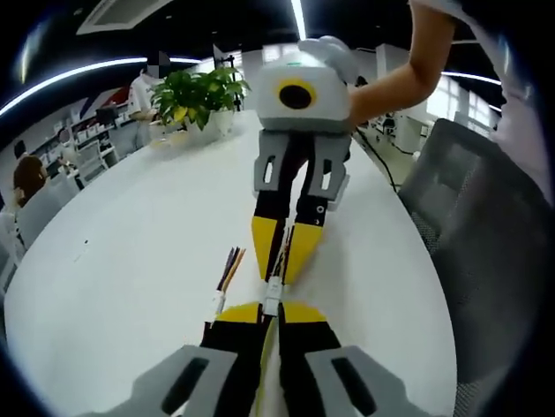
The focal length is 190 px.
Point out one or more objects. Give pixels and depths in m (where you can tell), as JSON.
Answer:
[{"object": "potted plant", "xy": [198, 94], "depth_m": 0.527}, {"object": "small white JST connector", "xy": [273, 298], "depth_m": 0.122}, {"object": "grey mesh chair", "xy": [487, 225]}, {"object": "spare cable", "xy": [224, 277]}]

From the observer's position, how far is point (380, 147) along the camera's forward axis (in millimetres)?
2839

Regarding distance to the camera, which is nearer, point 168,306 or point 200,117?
point 168,306

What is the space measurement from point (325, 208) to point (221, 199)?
218 millimetres

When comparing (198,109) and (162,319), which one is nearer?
(162,319)

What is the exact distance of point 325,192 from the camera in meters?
0.140

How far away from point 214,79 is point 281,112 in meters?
0.586

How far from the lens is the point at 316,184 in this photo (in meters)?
0.144

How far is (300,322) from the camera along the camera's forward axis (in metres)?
0.077

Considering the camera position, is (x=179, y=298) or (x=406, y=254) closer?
(x=179, y=298)

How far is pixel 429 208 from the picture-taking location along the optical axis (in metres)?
0.239

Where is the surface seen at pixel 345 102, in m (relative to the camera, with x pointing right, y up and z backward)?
(0.051, 0.079, -0.117)

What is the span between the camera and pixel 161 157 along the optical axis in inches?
23.94

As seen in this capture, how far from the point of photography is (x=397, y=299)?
5.56 inches

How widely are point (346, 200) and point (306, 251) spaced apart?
18.1cm

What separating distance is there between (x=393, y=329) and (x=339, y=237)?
0.426 feet

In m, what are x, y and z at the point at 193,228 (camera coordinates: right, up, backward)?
(-0.122, -0.028, -0.252)

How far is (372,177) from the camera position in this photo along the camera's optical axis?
353mm
